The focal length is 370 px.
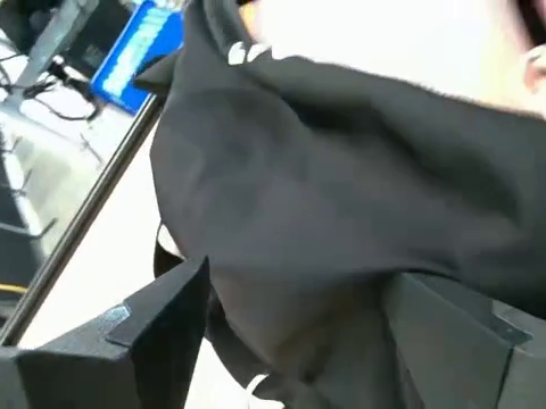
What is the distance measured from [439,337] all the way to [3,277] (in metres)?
2.555

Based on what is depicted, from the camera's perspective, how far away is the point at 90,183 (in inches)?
96.87

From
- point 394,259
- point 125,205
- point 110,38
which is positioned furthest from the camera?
point 110,38

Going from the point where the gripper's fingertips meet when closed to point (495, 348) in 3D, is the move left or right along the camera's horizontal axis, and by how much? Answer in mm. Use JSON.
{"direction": "right", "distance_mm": 30}

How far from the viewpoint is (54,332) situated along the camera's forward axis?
436 mm

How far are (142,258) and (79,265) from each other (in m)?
0.128

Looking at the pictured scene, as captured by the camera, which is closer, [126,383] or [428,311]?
[126,383]

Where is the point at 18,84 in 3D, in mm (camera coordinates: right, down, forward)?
(-1563, -737, 2207)

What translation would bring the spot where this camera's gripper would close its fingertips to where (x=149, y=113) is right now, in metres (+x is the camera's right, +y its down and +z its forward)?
(-0.170, -0.140, 0.370)

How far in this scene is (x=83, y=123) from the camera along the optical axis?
9.322 feet

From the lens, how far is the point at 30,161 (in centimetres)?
327.4

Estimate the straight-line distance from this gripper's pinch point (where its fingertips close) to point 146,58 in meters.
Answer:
1.489

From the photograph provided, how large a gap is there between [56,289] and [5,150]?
3988 mm

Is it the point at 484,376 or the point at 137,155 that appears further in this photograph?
the point at 137,155

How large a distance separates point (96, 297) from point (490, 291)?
42.3cm

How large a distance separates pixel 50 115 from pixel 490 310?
10.494 feet

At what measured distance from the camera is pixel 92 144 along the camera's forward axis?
2661 millimetres

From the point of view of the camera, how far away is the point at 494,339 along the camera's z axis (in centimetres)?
6.2

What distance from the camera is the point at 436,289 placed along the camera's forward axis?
0.082 m

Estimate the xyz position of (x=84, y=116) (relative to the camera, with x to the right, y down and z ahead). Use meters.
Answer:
(-1.475, -0.690, 2.835)

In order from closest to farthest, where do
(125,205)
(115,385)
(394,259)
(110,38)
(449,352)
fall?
(115,385), (449,352), (394,259), (125,205), (110,38)

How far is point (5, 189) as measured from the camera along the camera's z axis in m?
2.986

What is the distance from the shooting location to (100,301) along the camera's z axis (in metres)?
0.408

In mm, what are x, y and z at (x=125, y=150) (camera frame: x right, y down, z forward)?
(-195, -71, 480)

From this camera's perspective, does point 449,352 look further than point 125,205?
No

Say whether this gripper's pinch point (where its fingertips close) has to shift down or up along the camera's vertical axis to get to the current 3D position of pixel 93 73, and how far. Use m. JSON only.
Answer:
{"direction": "up", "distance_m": 0.841}

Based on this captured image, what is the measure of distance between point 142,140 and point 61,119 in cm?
274.8
